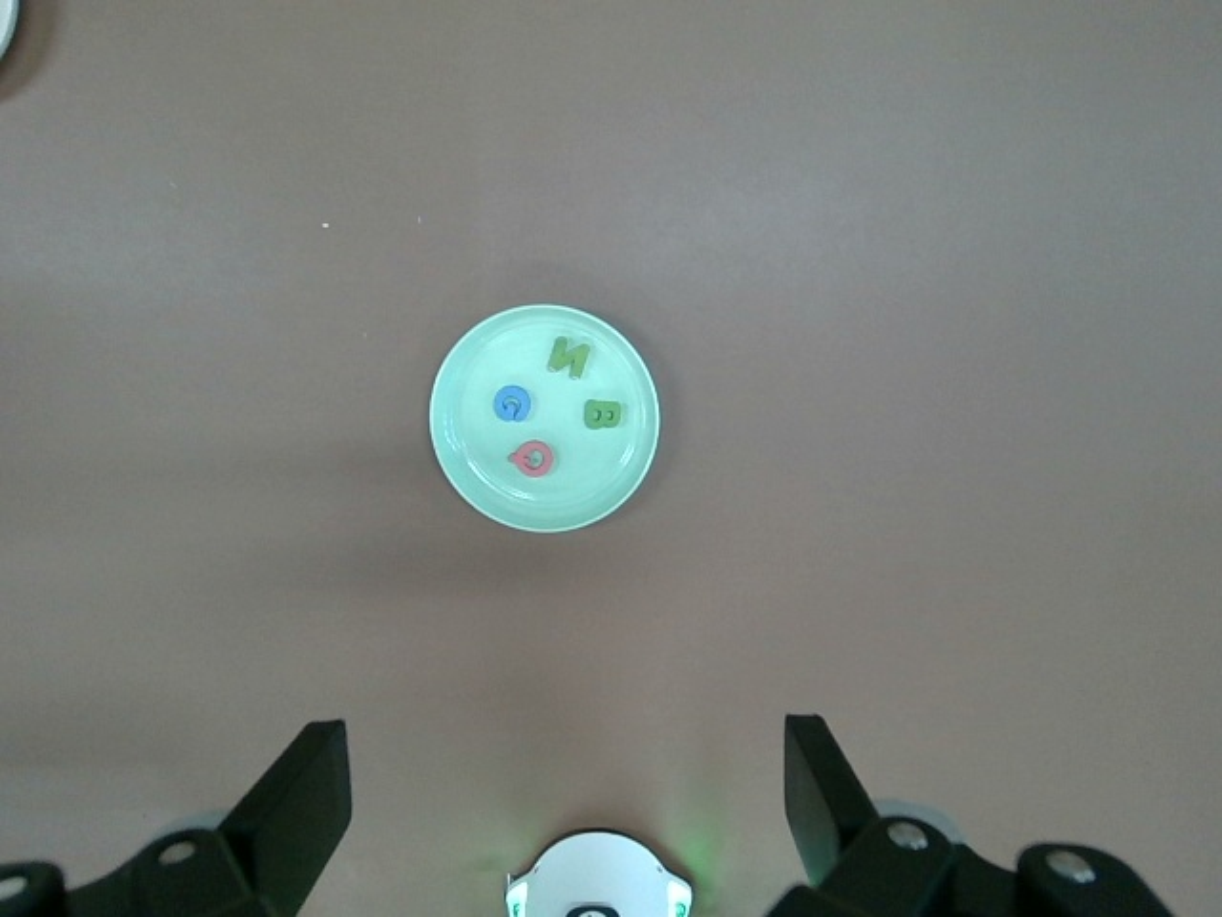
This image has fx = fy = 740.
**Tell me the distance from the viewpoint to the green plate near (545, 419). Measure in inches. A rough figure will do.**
Roughly 26in from the viewpoint.

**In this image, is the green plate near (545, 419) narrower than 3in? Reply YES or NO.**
NO

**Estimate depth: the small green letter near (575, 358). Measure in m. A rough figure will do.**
0.65m.

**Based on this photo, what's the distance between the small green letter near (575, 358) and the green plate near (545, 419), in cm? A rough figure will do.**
Just about 6cm.

